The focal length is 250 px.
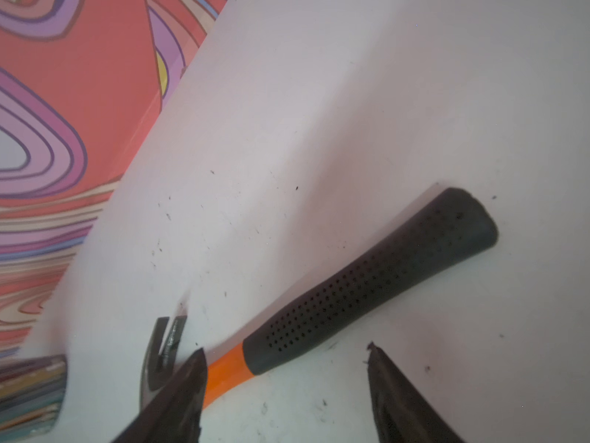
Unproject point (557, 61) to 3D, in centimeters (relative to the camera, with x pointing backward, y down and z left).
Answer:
(-11.1, -6.5, -11.5)

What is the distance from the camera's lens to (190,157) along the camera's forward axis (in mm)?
274

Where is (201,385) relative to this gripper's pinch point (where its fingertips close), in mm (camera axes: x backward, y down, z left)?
(25, -7, 25)

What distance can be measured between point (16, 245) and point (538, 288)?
612 mm

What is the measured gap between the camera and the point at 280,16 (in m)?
0.243

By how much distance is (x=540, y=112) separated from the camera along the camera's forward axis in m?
0.110

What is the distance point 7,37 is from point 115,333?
0.327 m

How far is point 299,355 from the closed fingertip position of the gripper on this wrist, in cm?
4.7

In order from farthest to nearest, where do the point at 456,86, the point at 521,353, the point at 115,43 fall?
the point at 115,43
the point at 456,86
the point at 521,353

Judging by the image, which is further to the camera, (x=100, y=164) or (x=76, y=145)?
(x=100, y=164)

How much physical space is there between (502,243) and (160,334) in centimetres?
23.8

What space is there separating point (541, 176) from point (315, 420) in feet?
0.490

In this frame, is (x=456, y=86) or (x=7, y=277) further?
(x=7, y=277)

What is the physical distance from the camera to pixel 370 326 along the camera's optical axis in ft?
0.423

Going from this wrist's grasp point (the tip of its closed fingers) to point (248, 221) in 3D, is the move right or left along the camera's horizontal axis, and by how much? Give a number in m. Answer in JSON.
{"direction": "left", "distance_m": 0.036}

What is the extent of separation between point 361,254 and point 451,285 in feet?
0.144

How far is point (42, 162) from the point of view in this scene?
1.123 ft

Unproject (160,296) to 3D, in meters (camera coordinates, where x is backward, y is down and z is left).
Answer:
(-0.239, 0.068, 0.132)

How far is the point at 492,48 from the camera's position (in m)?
0.127

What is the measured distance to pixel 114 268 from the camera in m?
0.314

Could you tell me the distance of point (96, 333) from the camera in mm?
298

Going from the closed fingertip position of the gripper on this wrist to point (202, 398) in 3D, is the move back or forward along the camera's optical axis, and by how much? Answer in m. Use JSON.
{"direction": "back", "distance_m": 0.028}

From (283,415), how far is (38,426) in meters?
0.352

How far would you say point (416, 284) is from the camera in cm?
11.8

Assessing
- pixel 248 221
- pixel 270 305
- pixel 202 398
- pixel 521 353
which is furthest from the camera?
pixel 248 221

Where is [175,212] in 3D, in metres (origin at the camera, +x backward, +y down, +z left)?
(-0.263, -0.009, 0.128)

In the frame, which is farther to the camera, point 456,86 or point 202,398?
point 456,86
